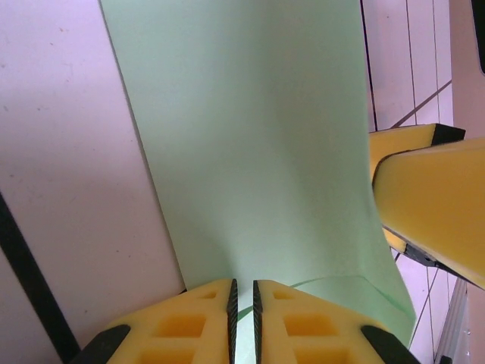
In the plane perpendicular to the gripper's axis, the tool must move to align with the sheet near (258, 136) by 0.5cm to the right and 3.8cm up.
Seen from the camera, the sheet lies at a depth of 11.2cm.
